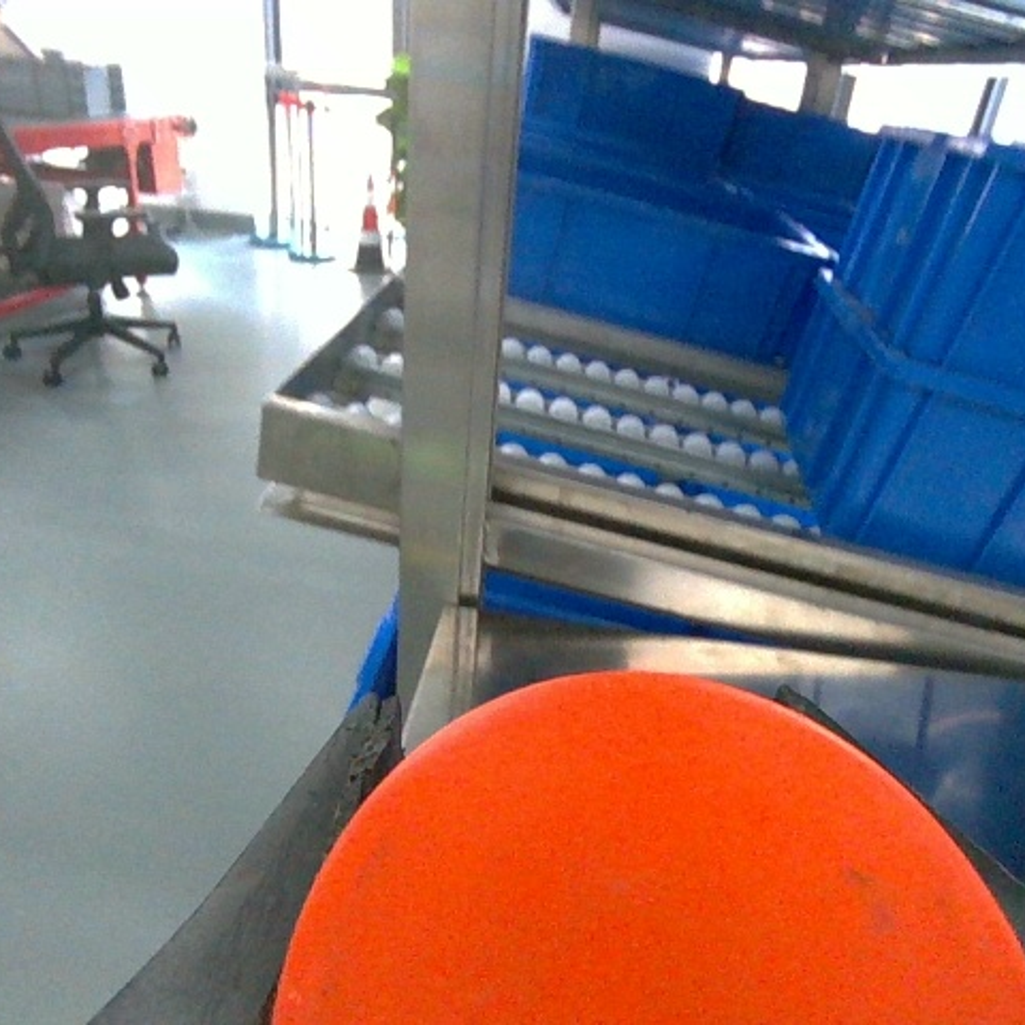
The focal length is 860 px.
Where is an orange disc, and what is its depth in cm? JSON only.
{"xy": [648, 848], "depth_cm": 6.2}
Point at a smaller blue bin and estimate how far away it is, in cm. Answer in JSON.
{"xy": [1000, 481], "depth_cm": 69.8}
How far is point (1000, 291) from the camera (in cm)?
63.6
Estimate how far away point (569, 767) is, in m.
0.07
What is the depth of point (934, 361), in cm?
66.5
